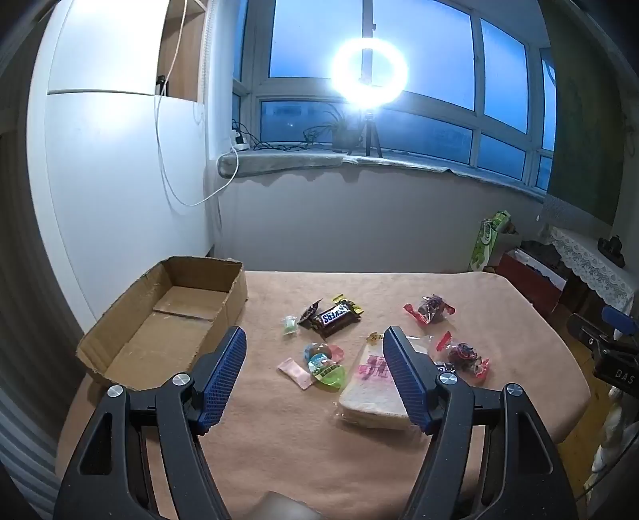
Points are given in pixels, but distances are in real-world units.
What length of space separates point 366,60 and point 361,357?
1.631 m

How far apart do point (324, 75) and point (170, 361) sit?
63.45 inches

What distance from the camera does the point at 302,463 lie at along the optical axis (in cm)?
17.9

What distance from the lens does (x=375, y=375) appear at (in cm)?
24.1

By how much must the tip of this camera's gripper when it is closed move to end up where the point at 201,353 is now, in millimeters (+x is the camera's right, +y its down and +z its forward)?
(-120, 57, 97)

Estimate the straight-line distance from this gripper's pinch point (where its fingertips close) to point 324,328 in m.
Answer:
0.210

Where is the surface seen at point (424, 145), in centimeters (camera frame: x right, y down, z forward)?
(75.2, -82.8, 142.2)

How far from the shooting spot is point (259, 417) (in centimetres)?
22.2

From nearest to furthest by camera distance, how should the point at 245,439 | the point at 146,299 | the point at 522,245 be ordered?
the point at 245,439 → the point at 146,299 → the point at 522,245

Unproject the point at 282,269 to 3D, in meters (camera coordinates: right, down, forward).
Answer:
(-0.125, 0.011, 0.951)

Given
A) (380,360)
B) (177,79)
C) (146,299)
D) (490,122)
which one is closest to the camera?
(380,360)

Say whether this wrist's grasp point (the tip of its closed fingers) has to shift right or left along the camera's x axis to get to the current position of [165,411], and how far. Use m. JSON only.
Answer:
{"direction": "left", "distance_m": 0.045}

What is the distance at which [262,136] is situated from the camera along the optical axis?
4.518 feet

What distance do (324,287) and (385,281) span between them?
0.124 metres

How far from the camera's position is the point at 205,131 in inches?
26.66

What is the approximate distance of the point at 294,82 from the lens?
1.185 m

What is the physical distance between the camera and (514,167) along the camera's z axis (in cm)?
144.4

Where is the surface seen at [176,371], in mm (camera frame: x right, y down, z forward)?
(-178, 134, 258)

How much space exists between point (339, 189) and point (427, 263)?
19.62 inches

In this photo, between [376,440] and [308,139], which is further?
[308,139]

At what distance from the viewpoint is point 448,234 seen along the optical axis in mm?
907

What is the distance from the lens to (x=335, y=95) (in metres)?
1.239

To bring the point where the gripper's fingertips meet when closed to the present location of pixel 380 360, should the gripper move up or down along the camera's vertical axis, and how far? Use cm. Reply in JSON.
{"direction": "down", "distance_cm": 7.1}

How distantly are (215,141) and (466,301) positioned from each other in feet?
3.003

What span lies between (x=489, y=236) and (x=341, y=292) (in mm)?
820

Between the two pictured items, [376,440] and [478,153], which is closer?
[376,440]

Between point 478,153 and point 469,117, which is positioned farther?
point 478,153
